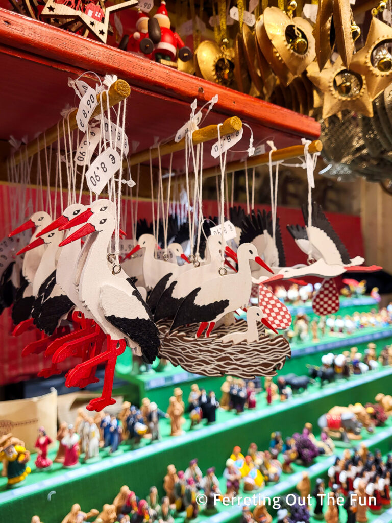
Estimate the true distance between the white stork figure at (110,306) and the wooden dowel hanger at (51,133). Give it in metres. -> 0.128 metres
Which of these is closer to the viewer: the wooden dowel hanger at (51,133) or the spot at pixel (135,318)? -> the spot at pixel (135,318)
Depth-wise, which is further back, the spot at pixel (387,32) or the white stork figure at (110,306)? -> the spot at pixel (387,32)
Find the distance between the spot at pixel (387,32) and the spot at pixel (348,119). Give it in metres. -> 0.097 metres
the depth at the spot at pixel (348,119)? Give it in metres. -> 0.504 metres
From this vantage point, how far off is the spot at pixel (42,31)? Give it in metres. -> 0.316 metres
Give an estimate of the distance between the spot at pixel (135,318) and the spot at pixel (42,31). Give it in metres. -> 0.152 metres
